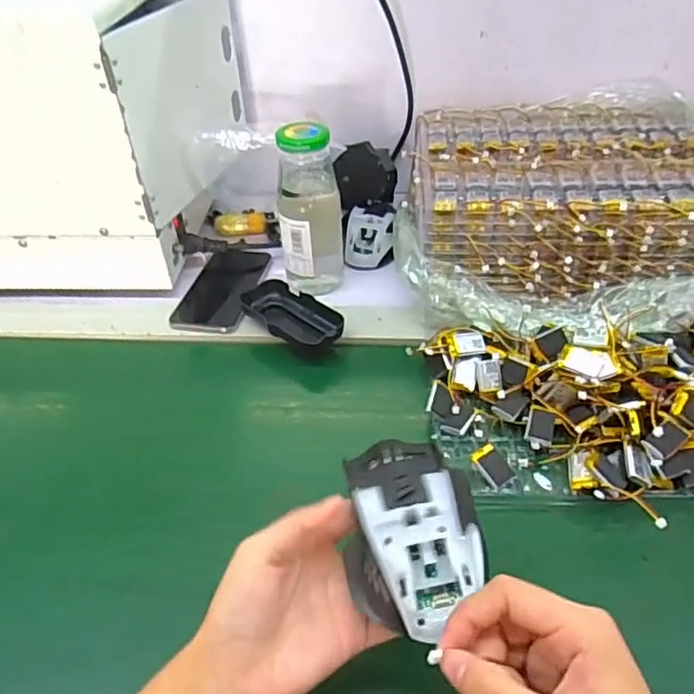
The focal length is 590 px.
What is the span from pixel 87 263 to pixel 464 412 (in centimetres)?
40.9

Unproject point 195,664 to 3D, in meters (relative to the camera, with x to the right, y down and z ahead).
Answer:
(-0.071, 0.150, 0.276)

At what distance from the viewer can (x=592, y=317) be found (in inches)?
20.18

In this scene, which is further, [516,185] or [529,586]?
[516,185]

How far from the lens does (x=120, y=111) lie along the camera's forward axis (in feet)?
1.63

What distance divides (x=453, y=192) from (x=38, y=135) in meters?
0.38

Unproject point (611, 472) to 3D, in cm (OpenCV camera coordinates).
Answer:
(19.1, 9.0, 42.3)

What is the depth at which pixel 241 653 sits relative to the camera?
279mm

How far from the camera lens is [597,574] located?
39.5cm

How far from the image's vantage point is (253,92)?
704mm

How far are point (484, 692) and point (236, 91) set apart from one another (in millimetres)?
639

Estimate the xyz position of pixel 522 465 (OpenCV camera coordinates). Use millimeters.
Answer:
(135, 92, 453)

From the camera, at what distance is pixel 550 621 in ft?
0.81

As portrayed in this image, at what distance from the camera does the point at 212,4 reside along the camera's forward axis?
58.8 centimetres

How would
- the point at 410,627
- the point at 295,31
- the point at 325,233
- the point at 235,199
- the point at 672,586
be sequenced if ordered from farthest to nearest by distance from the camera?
the point at 235,199 > the point at 295,31 > the point at 325,233 > the point at 672,586 > the point at 410,627

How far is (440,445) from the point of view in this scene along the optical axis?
46.5 cm

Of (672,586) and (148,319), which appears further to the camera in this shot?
(148,319)

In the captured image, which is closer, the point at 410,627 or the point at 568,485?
the point at 410,627

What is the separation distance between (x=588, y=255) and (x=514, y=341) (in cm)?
10.6

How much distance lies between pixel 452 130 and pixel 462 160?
0.10 meters

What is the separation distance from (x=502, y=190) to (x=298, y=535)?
36.7 centimetres

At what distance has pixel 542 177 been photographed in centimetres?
54.8

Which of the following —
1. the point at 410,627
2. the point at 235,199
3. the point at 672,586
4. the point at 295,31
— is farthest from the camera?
the point at 235,199
